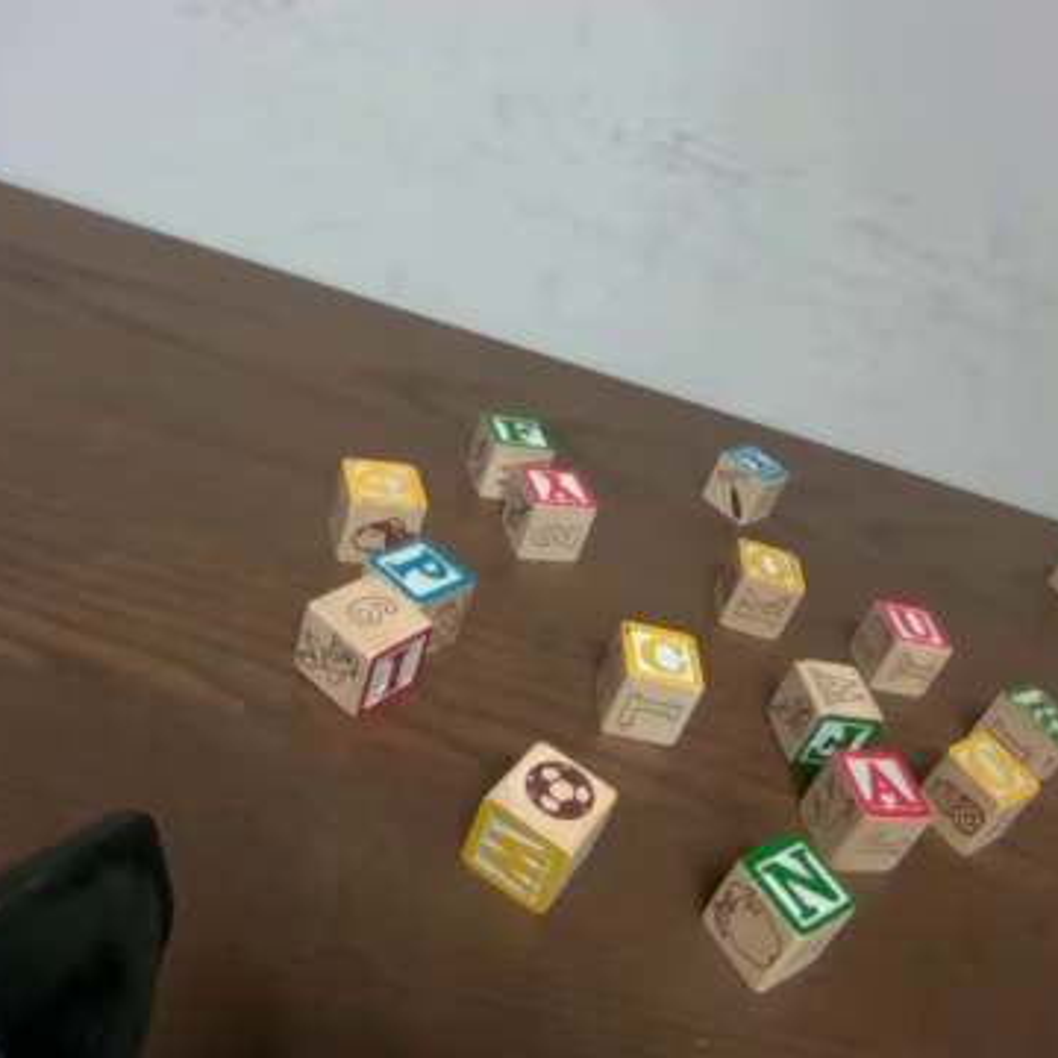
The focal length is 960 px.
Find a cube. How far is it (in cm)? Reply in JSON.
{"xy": [545, 809], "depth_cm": 27.1}
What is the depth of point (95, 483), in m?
0.363
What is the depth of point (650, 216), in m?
0.568
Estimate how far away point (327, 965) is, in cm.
24.4
